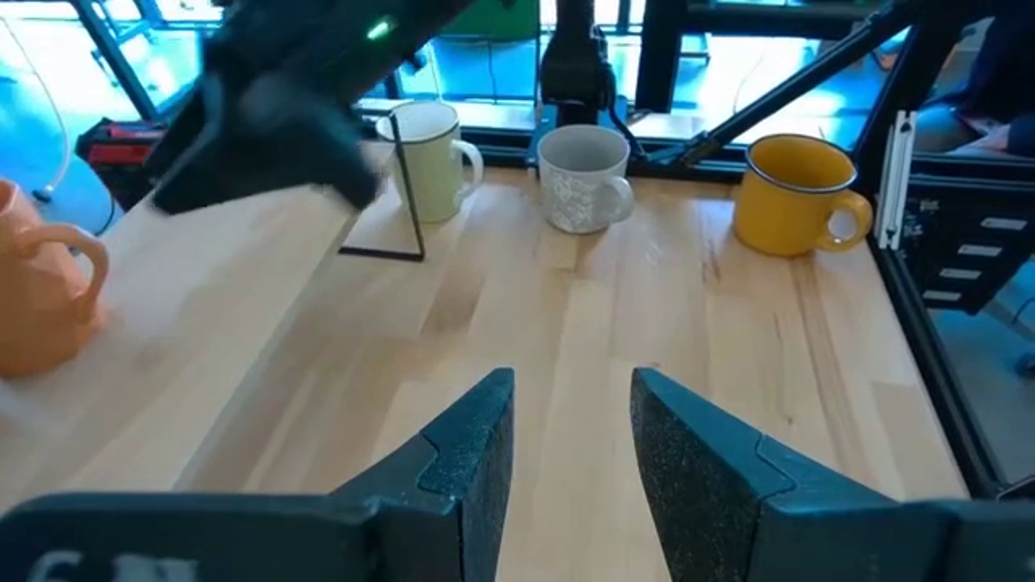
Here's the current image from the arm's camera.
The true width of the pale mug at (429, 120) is 3.1 inches.
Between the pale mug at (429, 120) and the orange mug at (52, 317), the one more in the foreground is the orange mug.
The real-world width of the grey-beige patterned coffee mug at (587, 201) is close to 3.7 inches.
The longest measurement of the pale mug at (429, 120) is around 5.2 inches.
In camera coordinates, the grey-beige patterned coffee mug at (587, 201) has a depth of 23.3 inches.
